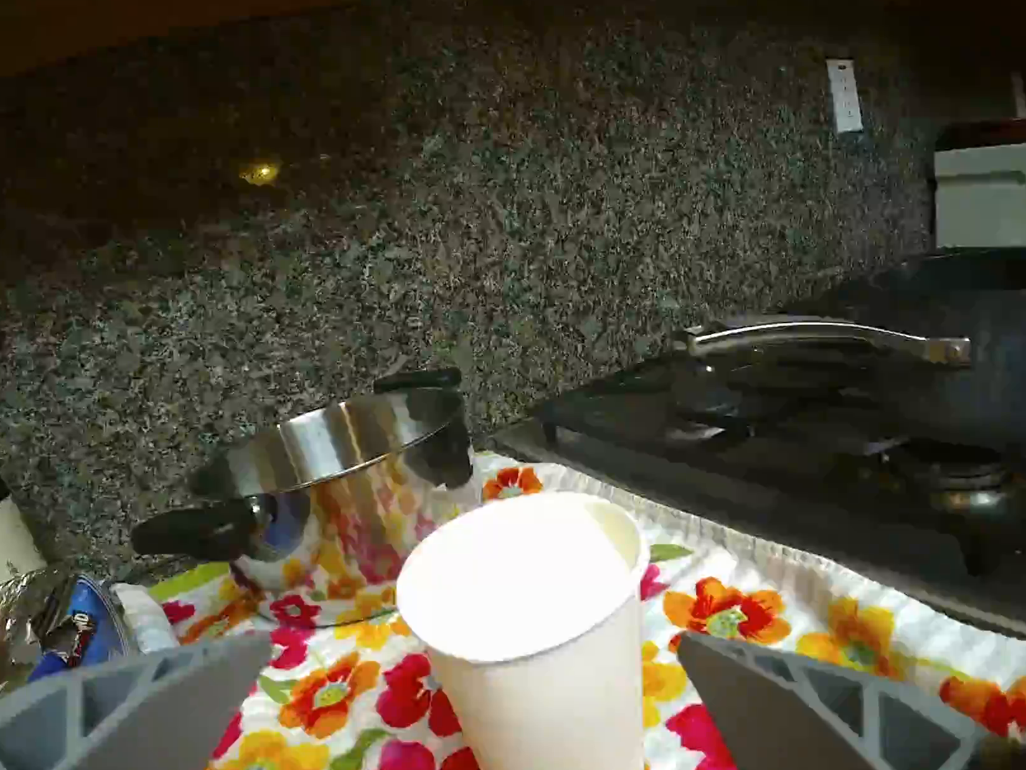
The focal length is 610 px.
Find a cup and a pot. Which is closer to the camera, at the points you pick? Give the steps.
Cup: at (520, 597), depth ≈ 22.9 cm
Pot: at (317, 514), depth ≈ 33.8 cm
Comparison: 22.9 < 33.8
Answer: cup
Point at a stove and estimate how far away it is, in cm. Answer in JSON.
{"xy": [1022, 540], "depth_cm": 25.8}
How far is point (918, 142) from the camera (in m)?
0.966
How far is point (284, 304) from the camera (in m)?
0.578
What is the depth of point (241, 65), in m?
0.510
